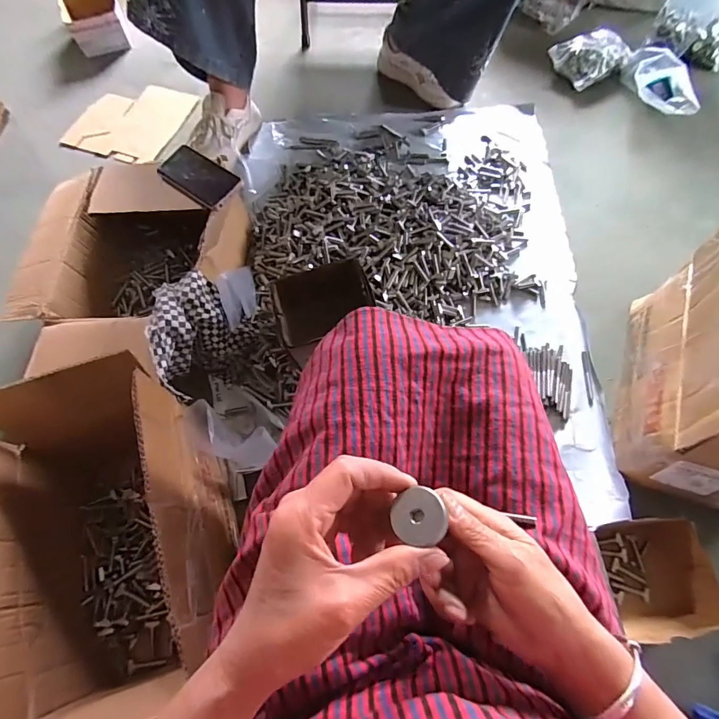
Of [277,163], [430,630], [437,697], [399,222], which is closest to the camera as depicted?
[437,697]

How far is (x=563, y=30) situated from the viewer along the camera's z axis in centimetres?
115.6

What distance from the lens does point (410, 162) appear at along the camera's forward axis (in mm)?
986

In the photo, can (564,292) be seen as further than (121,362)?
Yes

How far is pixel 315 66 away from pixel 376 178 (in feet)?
1.698

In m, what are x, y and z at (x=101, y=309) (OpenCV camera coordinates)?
(-0.489, -0.094, 0.798)

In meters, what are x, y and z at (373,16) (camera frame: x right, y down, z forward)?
(0.041, -0.987, 1.221)

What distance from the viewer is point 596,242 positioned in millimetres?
866

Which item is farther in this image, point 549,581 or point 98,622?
point 98,622

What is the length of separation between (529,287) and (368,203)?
36.8 centimetres

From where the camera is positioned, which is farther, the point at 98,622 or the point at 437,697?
the point at 98,622

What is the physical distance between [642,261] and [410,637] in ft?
2.734

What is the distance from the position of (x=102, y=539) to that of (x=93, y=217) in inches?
22.21

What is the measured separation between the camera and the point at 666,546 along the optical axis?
1.993ft

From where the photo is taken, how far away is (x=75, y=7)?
1215 mm

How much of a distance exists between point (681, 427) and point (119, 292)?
0.968m

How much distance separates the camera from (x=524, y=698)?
273 mm

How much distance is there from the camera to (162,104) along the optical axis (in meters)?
1.109

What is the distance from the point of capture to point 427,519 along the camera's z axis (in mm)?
212

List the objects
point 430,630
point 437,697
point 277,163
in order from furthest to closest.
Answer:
point 277,163 → point 430,630 → point 437,697

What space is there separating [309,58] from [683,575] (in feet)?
4.764

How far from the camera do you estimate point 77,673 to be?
0.541 m

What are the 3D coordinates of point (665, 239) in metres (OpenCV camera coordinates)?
(0.607, -0.237, 0.811)
